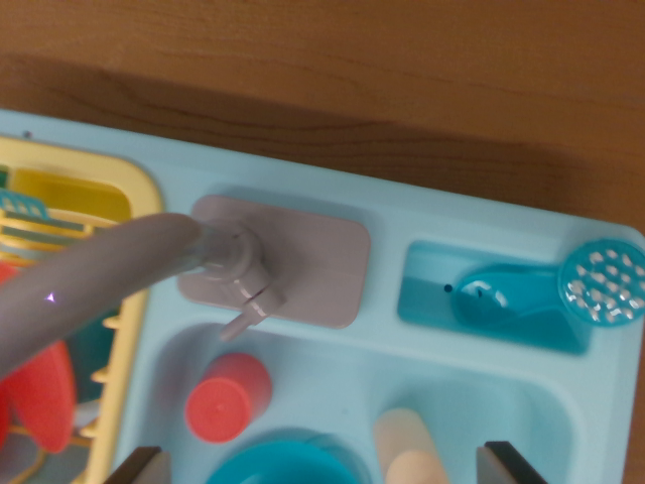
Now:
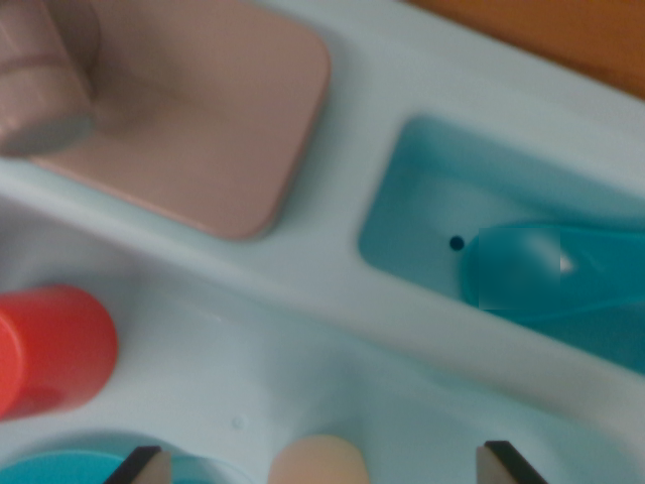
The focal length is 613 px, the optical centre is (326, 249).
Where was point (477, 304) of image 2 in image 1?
[465, 320]
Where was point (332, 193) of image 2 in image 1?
[379, 291]
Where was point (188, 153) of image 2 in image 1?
[314, 293]
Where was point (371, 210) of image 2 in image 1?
[400, 293]
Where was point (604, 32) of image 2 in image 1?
[517, 123]
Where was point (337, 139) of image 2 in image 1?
[376, 264]
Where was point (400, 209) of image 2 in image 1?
[413, 275]
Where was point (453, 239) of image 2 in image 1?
[445, 286]
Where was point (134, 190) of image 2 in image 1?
[293, 315]
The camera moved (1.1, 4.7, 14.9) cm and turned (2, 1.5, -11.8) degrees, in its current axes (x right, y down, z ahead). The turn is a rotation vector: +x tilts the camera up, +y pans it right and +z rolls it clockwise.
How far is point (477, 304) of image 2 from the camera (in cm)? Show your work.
In image 1: (465, 320)
Lens distortion: small
Corrected for the turn = (465, 320) rotated by (-2, -1.5, 11.8) degrees = (429, 367)
Shift in y = 367 − 304 = 63 px
Pixels from centre = 367 − 249 = 118 px
Depth = (focal length × move down − pixels from centre × move ahead) / shift = (613 × 4.7 − 118 × 14.9) / 63 = (2881.1 − 1758.2) / 63 = 1122.9 / 63 = 17.8 cm
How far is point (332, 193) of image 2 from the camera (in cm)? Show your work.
In image 1: (379, 291)
Lens distortion: small
Corrected for the turn = (379, 291) rotated by (-2, -1.5, 11.8) degrees = (351, 321)
Shift in y = 321 − 193 = 128 px
Pixels from centre = 321 − 249 = 72 px
Depth = (focal length × move down − pixels from centre × move ahead) / shift = (613 × 4.7 − 72 × 14.9) / 128 = (2881.1 − 1072.8) / 128 = 1808.3 / 128 = 14.1 cm
